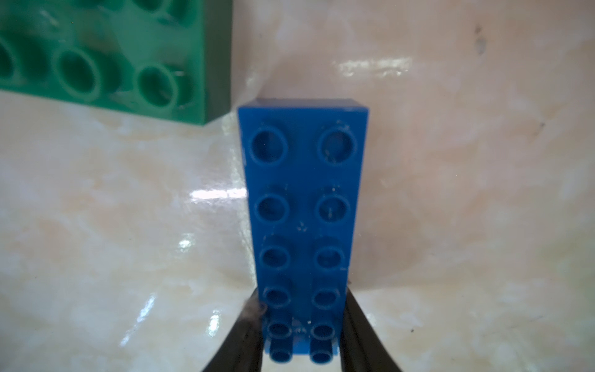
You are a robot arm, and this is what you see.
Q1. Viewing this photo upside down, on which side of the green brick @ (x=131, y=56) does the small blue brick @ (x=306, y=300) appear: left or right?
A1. left

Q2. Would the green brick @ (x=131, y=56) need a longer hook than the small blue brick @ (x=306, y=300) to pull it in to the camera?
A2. no

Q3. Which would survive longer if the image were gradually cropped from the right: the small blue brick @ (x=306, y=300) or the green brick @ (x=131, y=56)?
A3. the green brick

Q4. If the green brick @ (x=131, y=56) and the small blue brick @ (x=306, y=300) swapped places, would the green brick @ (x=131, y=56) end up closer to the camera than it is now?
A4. no

